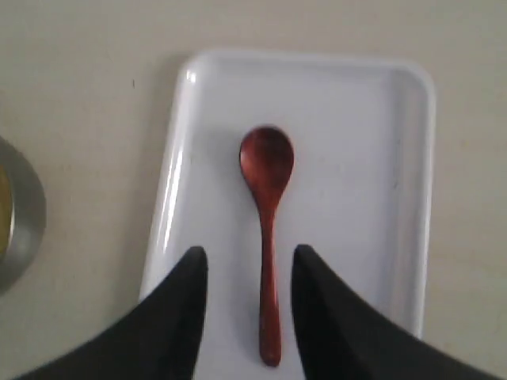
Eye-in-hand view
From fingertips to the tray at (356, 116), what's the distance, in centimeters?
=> Roughly 21.2 cm.
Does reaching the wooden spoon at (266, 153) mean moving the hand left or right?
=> Right.
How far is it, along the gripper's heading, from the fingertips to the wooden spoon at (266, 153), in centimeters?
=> Roughly 17.1 cm.
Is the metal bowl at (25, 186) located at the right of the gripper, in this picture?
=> No.
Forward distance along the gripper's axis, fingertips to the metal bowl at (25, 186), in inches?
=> Roughly 5.5 in.
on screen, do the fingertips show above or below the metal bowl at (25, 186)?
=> Below.
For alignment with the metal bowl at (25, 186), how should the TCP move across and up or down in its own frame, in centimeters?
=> Left: 14.7 cm, down: 2.6 cm.
